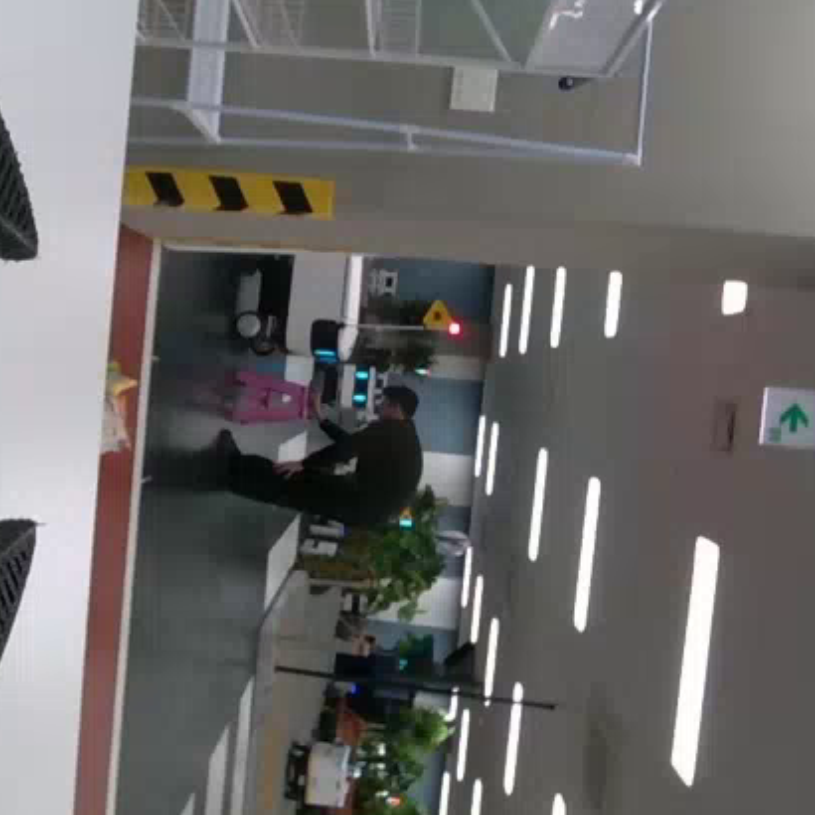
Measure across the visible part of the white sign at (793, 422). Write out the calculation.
Actual span: about 22.0 cm
Edges: (792, 449), (795, 391)
Apparent span = sqrt((795 - 792)^2 + (449 - 391)^2) = 58 px
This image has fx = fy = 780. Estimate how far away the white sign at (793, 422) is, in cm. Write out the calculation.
Depth = focal length * actual span / apparent span = 780 * 22.0 / 58 = 295.9 cm
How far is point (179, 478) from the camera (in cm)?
396.7
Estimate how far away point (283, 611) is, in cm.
747.5
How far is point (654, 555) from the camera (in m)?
4.94
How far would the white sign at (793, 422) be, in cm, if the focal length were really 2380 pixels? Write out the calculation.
Depth = focal length * actual span / apparent span = 2380 * 22.0 / 58 = 902.8 cm
